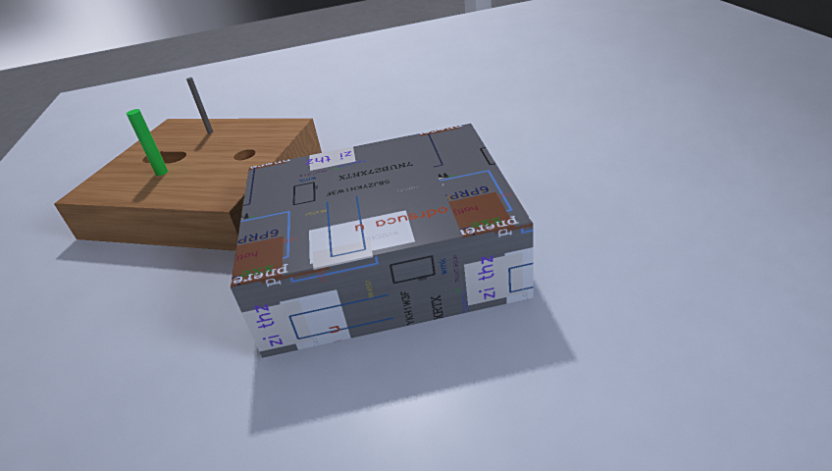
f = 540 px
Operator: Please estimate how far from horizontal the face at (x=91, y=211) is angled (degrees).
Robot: 90
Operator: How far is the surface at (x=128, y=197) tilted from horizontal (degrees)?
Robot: 0
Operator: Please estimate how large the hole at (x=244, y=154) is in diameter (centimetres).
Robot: 2.2
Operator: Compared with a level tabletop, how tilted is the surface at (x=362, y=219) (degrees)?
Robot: 0
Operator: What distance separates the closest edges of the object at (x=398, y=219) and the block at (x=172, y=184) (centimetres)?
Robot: 1.1
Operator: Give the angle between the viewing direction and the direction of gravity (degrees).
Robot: 53
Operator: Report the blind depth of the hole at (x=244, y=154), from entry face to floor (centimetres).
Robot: 0.8
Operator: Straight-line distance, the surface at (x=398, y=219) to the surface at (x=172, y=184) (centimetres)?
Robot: 26.2
